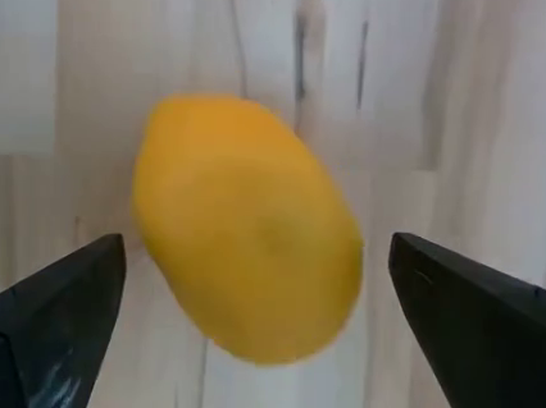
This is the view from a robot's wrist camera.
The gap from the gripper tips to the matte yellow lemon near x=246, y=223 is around 1.6 cm.
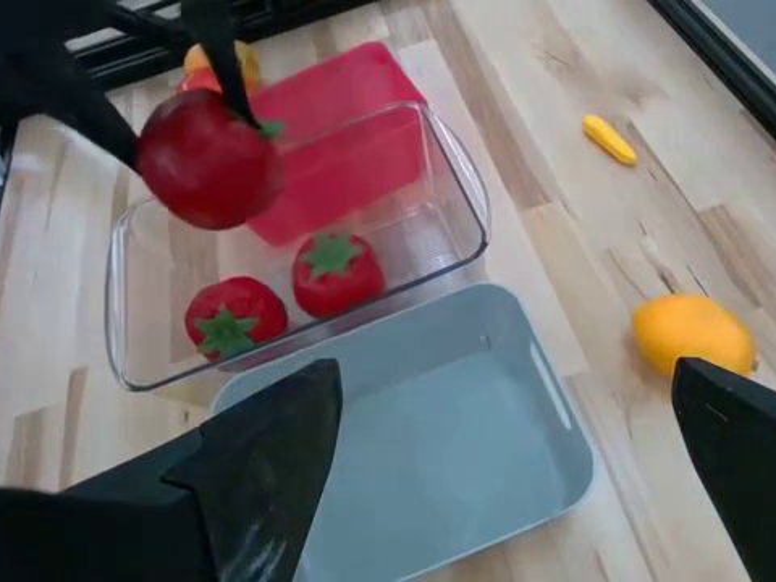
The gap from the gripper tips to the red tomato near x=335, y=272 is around 26.6 cm.
